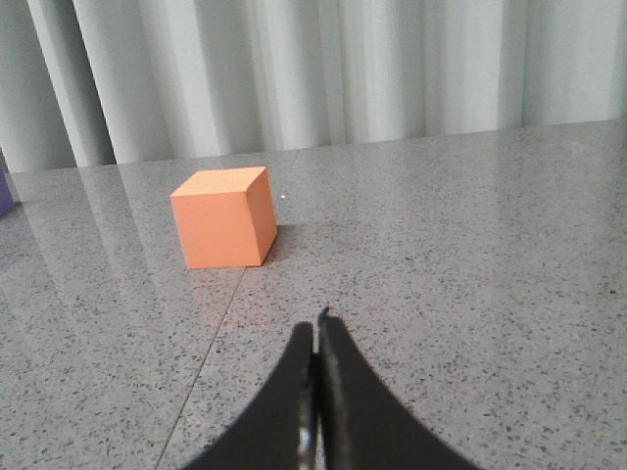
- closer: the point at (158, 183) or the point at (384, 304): The point at (384, 304).
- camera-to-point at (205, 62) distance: 65.4 cm.
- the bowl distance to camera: Not in the image.
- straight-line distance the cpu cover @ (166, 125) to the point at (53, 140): Not in the image.
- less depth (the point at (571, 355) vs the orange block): The point at (571, 355).
